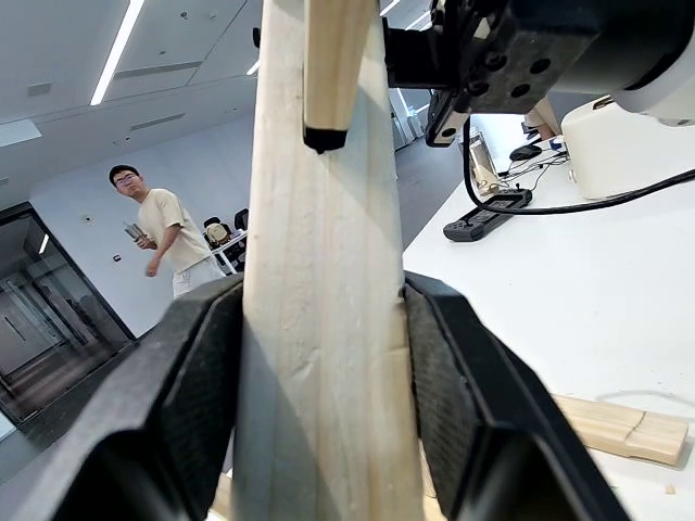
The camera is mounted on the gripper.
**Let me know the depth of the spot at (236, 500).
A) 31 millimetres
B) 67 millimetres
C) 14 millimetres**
B

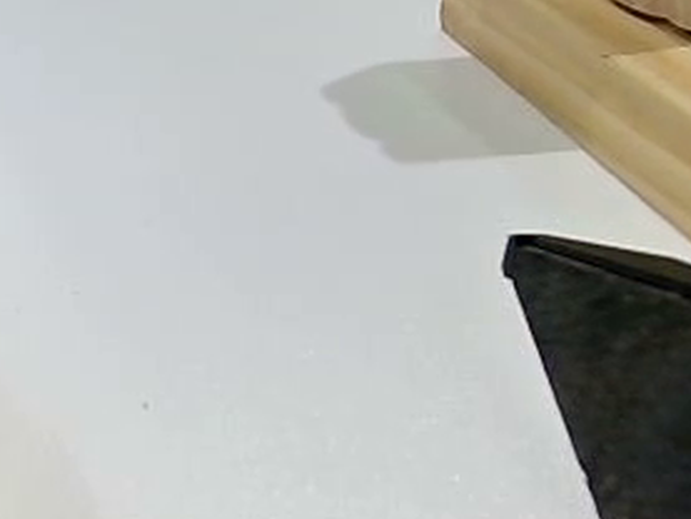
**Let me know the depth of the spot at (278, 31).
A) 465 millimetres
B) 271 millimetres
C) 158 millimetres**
B

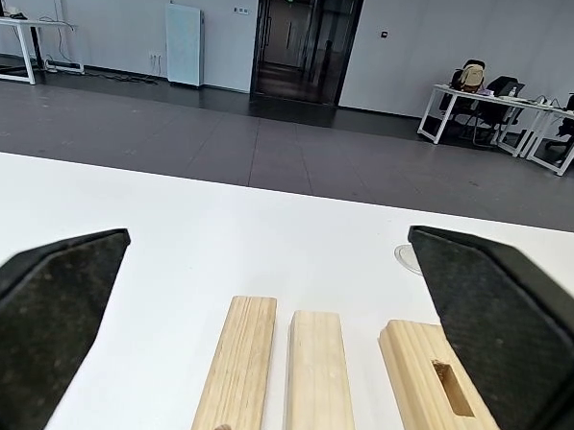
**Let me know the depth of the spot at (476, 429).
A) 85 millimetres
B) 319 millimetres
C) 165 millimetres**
C

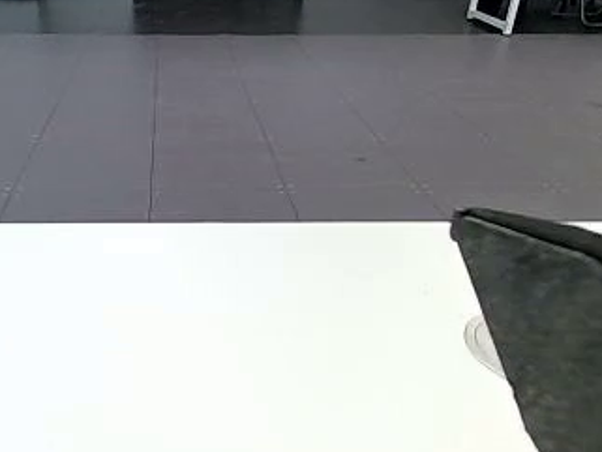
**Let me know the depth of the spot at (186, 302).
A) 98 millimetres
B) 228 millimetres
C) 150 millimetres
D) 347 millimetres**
D

